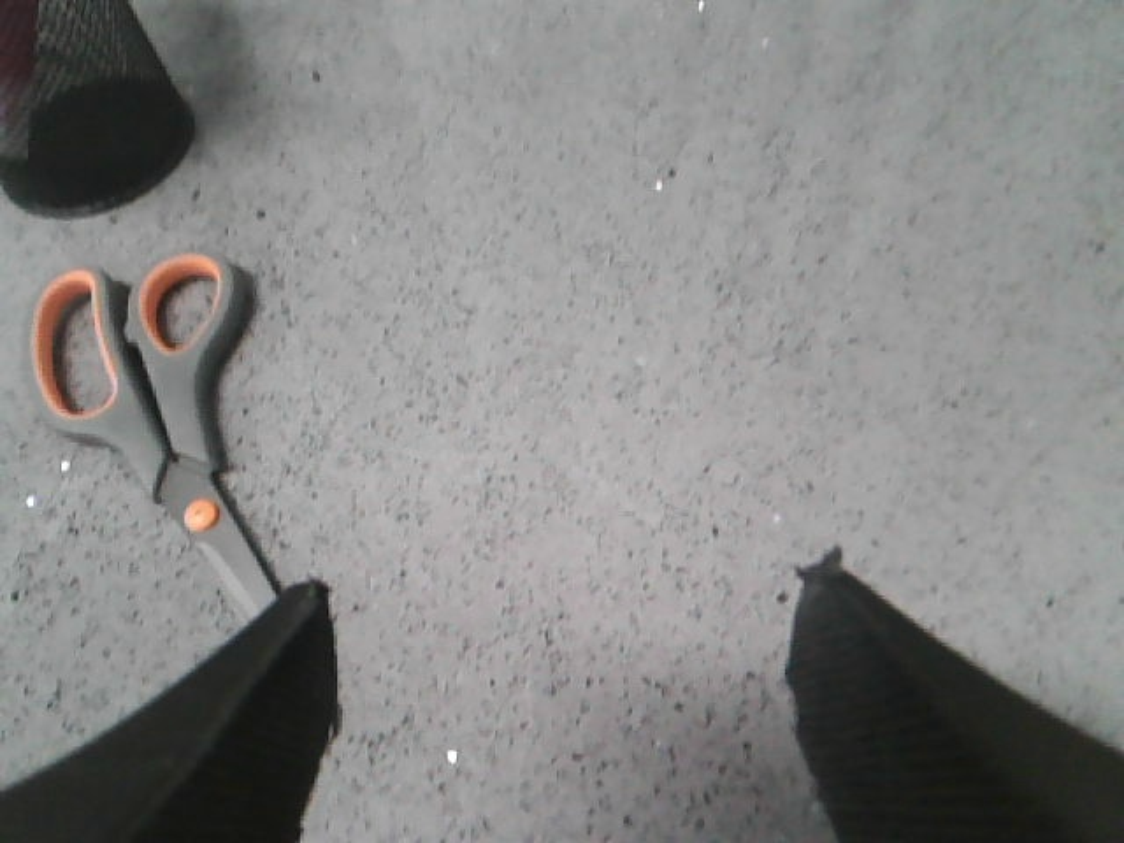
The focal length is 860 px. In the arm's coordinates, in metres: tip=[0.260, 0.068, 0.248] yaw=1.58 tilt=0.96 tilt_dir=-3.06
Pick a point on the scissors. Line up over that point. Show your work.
Scissors: at (150, 396)
Going straight down, the gripper lands at: (629, 808)
Offset right in the picture ≈ -0.156 m
Offset up in the picture ≈ 0.135 m
Picture right, in the arm's axes = (cos(yaw), sin(yaw)) = (cos(1.58), sin(1.58)) = (-0.009, 1.000)
Picture up, in the arm's axes = (-sin(yaw), cos(yaw)) = (-1.000, -0.009)
Move = offset right · picture right + offset up · picture up = -0.156 · (-0.009, 1.000) + 0.135 · (-1.000, -0.009) = (-0.134, -0.157) m
New position = tip + move = (0.260, 0.068) + (-0.134, -0.157) = (0.126, -0.089) m
Distance to move = √((-0.134)² + (-0.157)²) = 0.206 m
Lined up before moving (within 0.02 m)? 0.206 ≥ 0.02, so no
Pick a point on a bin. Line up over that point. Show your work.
Bin: at (88, 106)
Going straight down, the gripper lands at: (629, 808)
Offset right in the picture ≈ -0.189 m
Offset up in the picture ≈ 0.249 m
Picture right, in the arm's axes = (cos(yaw), sin(yaw)) = (cos(1.58), sin(1.58)) = (-0.009, 1.000)
Picture up, in the arm's axes = (-sin(yaw), cos(yaw)) = (-1.000, -0.009)
Move = offset right · picture right + offset up · picture up = -0.189 · (-0.009, 1.000) + 0.249 · (-1.000, -0.009) = (-0.247, -0.191) m
New position = tip + move = (0.260, 0.068) + (-0.247, -0.191) = (0.013, -0.123) m
Distance to move = √((-0.247)² + (-0.191)²) = 0.312 m
Lined up before moving (within 0.02 m)? 0.312 ≥ 0.02, so no
